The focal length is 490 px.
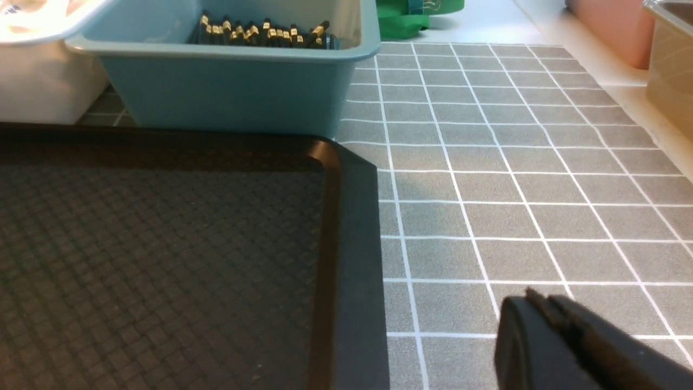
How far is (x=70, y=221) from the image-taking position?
0.31 metres

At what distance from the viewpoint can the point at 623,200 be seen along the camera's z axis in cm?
36.3

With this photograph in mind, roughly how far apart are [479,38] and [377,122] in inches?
8.84

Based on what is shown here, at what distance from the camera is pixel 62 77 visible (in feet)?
1.23

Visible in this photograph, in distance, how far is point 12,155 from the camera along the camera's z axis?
0.36 meters

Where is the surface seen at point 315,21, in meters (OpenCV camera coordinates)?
(-0.046, -0.205, 0.553)

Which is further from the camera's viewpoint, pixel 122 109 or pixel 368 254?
pixel 122 109

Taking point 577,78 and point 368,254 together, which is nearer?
point 368,254

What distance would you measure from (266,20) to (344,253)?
37.6cm

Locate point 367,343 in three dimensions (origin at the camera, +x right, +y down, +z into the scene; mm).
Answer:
(5, 66, 233)

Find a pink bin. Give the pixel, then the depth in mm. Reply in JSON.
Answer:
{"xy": [612, 27], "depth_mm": 550}

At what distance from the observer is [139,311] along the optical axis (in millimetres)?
267

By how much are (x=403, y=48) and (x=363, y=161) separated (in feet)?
0.82

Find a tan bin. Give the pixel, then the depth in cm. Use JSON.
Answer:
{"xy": [671, 65], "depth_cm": 41.9}

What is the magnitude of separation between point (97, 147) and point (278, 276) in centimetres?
19.4

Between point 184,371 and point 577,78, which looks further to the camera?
point 577,78

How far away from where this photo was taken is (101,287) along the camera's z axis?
277 mm

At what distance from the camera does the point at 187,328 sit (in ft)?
0.85

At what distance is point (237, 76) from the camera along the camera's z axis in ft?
1.14
